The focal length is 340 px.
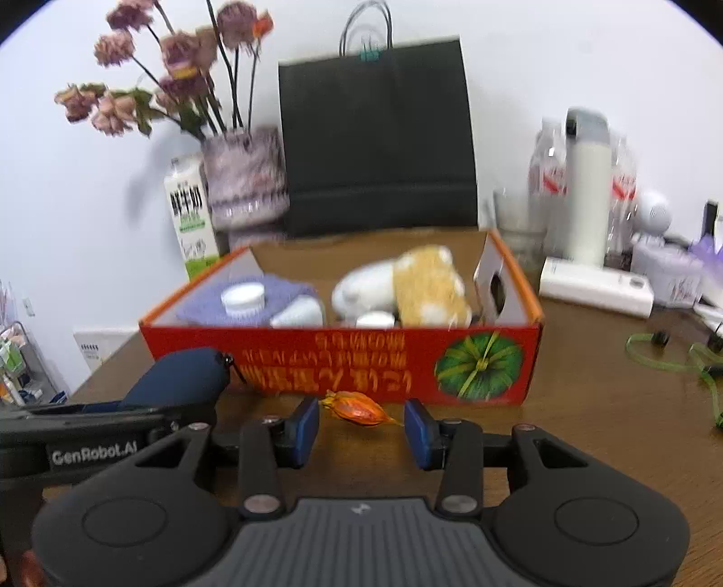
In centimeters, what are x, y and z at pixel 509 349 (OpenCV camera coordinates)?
(9.2, 1.5, 19.7)

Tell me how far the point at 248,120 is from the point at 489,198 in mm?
391

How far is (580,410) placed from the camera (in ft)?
0.679

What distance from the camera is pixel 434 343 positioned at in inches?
8.06

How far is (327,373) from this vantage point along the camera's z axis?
235 millimetres

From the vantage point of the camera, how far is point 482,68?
386mm

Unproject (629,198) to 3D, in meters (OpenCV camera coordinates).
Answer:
(0.435, -0.207, 0.388)

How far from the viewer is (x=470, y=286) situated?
40.1 centimetres

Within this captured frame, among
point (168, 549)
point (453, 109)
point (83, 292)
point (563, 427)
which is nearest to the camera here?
point (168, 549)

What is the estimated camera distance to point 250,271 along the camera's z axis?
17.24 inches

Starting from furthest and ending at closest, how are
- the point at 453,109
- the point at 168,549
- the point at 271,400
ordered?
1. the point at 453,109
2. the point at 271,400
3. the point at 168,549

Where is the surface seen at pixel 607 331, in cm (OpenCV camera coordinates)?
(25.4, 0.6, 28.2)

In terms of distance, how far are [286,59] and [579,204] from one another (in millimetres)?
504

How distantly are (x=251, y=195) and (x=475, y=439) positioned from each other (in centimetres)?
45.5

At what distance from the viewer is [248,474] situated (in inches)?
2.56

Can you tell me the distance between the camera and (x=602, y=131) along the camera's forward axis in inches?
11.02

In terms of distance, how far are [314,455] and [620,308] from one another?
0.358m

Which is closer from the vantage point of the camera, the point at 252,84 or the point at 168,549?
the point at 168,549

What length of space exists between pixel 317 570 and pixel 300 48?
2.044 ft

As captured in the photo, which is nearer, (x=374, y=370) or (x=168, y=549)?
(x=168, y=549)

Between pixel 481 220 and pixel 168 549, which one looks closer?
pixel 168 549

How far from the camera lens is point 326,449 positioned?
0.702 feet

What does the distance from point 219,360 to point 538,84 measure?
579 millimetres
